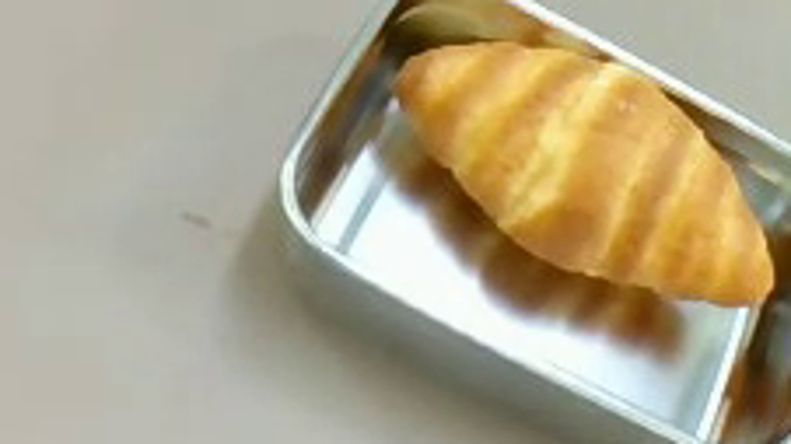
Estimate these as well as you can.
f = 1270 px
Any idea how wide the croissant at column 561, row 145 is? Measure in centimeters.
7.0
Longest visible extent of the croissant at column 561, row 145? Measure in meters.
0.121
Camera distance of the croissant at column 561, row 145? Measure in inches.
16.6
